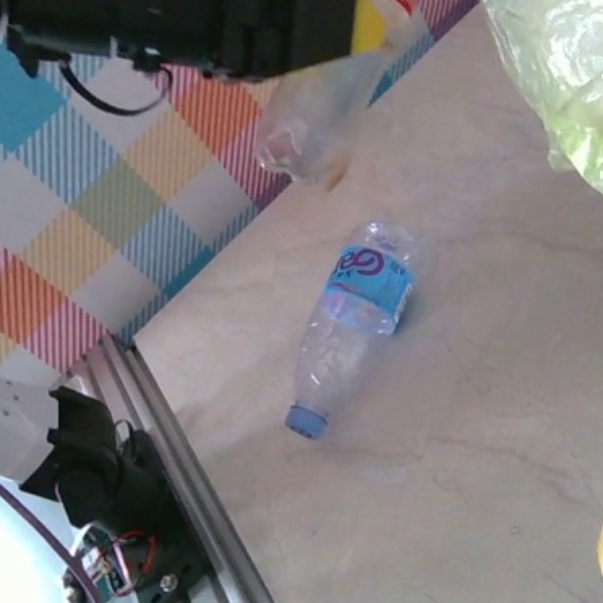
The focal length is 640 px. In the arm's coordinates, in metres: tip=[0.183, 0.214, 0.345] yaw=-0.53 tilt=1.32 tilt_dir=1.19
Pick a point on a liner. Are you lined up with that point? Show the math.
Liner: at (587, 42)
Where the gripper would land if lowered straight down: below the picture
Offset right in the picture ≈ 0.087 m
Offset up in the picture ≈ 0.147 m
Picture right, in the arm's axes = (cos(yaw), sin(yaw)) = (cos(-0.53), sin(-0.53)) = (0.863, -0.506)
Picture up, in the arm's axes = (-sin(yaw), cos(yaw)) = (0.506, 0.863)
Move = offset right × picture right + offset up × picture up = 0.087 × (0.863, -0.506) + 0.147 × (0.506, 0.863) = (0.149, 0.083) m
Goal = tip + move = (0.183, 0.214) + (0.149, 0.083) = (0.332, 0.297) m
Distance to move = √(0.149² + 0.083²) = 0.171 m
Lined up (within 0.02 m)? 0.171 ≥ 0.02, so no
